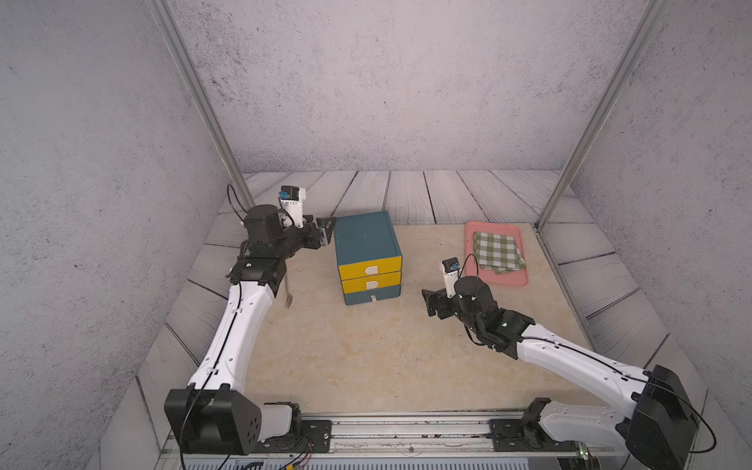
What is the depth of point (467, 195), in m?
1.165
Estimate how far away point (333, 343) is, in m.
0.913
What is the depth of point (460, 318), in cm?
67.2
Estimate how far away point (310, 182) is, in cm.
111.9
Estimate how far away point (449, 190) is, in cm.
114.6
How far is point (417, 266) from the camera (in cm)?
111.2
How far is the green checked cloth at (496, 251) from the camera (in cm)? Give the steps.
True span ≈ 17.7 cm
Edges: (473, 251), (520, 251)
Apparent span = 520 - 473 = 47 px
Focal length ≈ 300 px
Depth = focal length × true span / apparent span = 300 × 17.7 / 47 = 113.0 cm
